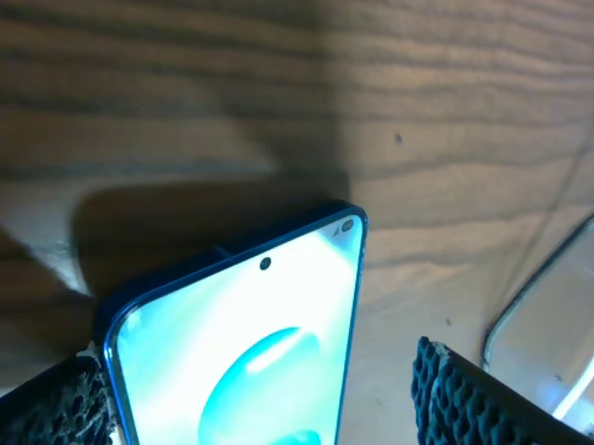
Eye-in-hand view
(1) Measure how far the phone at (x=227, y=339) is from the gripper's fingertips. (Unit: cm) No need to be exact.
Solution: 1 cm
